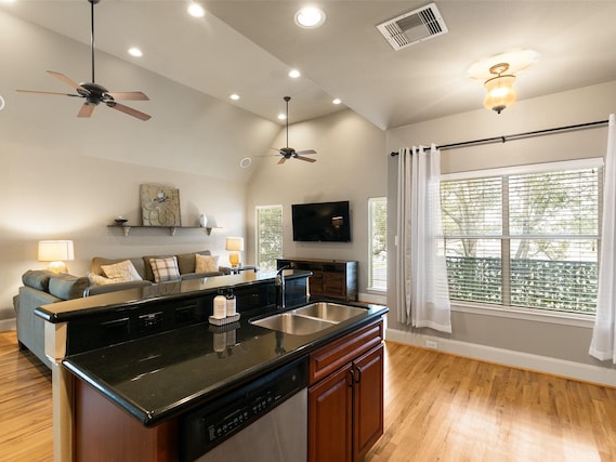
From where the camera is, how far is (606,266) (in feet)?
9.92

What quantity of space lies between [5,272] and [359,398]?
5304mm

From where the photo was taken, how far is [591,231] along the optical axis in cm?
320

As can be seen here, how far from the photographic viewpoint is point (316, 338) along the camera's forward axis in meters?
1.51

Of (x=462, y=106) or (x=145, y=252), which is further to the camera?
(x=145, y=252)

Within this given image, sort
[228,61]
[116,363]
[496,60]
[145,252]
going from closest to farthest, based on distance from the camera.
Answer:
[116,363]
[496,60]
[228,61]
[145,252]

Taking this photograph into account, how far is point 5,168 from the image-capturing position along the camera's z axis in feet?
14.4

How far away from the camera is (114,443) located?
108 centimetres

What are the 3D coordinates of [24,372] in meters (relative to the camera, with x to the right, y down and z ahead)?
(-2.90, 1.44, 3.15)

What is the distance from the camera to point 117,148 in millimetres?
5436

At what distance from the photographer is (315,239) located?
22.3 feet

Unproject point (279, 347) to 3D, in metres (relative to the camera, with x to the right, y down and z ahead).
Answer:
(-0.12, 0.51, 1.39)

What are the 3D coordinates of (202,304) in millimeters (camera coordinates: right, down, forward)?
(-595, 414, 1780)

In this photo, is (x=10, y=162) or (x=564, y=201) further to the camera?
(x=10, y=162)

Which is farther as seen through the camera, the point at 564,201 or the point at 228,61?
the point at 228,61

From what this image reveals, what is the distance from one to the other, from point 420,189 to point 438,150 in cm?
51

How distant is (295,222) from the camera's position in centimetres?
705

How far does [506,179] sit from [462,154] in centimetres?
53

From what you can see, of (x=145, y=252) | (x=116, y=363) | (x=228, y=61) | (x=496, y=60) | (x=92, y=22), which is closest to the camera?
(x=116, y=363)

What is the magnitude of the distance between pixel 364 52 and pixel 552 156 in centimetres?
230

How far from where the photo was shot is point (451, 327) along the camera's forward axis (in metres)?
3.85

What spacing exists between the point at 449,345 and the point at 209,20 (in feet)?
15.0

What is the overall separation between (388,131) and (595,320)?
2.97 metres
